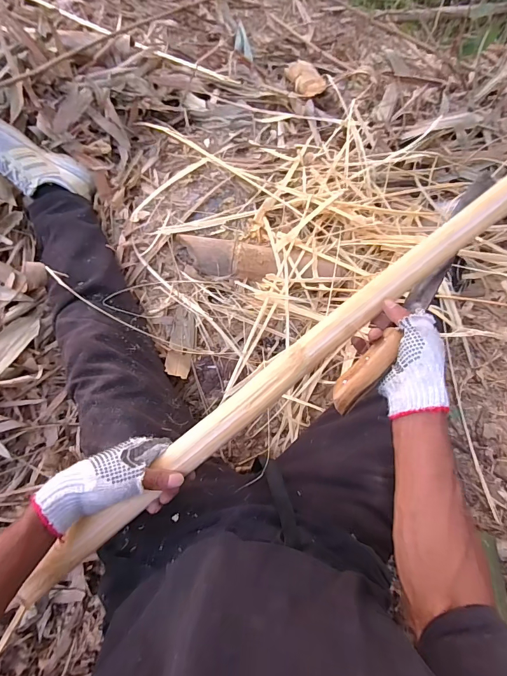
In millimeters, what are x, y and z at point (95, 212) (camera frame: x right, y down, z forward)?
(-331, -259, 791)

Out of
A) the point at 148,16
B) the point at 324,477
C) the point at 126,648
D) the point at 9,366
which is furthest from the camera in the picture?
the point at 148,16

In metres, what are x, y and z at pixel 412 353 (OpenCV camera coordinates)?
(0.177, 0.019, 0.401)

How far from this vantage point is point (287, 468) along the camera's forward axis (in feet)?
1.733

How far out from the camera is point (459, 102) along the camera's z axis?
0.866 meters

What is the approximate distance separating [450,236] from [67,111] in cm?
80.6

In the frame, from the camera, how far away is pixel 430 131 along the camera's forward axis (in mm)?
764

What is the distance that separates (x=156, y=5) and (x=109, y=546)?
1513 millimetres

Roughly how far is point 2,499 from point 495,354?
3.043 feet

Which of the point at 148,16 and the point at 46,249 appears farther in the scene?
the point at 148,16

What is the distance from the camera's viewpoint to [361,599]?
1.069ft

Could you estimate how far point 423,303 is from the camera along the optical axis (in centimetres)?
45.9

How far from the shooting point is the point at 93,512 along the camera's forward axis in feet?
1.313

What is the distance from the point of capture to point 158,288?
71.3cm

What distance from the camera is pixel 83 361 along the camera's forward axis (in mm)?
545

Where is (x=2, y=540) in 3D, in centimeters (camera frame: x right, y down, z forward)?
(-23.8, 19.4, 34.2)

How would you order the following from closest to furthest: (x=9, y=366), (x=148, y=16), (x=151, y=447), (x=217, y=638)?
(x=217, y=638), (x=151, y=447), (x=9, y=366), (x=148, y=16)

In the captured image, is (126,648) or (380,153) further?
(380,153)

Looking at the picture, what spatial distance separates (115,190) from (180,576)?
2.415 ft

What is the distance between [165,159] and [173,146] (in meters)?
0.036

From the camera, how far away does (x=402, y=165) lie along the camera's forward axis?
0.813 metres

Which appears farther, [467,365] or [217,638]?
[467,365]

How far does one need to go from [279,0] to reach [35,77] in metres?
1.170
